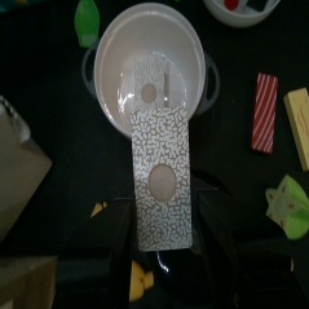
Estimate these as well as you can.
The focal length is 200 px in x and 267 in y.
Find which of the spot at column 184, row 258 and the spot at column 228, row 144 lies farther from the camera. Reply in plain English. Answer: The spot at column 228, row 144 is the farther one.
How far away from the viewer does the spot at column 218, row 159 sit, in m? Reply in plain English. Answer: 0.272m.
How far from the camera would you say the spot at column 263, row 184 is, in m? Reply in plain English. Answer: Around 0.265m.
I wonder if the spot at column 303, row 228 is further away from the camera than the spot at column 54, row 61. Answer: Nope.
Need depth of the spot at column 271, row 119 from the camera. I need it in m. Reply in plain English. Answer: Somewhere near 0.261m.
In three-dimensional space, how far apart are the spot at column 218, row 159 and the spot at column 54, row 61, in m? Reply in plain English. Answer: Straight line: 0.257m.
how far is the spot at column 228, row 144 from the spot at column 184, row 258 in real life
I need it in m. Reply in plain English. Answer: About 0.128m.
Between the spot at column 271, row 119 and the spot at column 263, row 184, what's the distance, in m? Reply in plain English. Answer: Around 0.065m.
